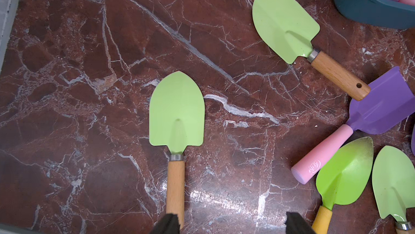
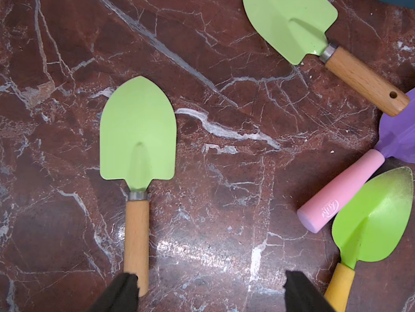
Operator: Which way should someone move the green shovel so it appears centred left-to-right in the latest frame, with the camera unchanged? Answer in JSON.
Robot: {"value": "right"}
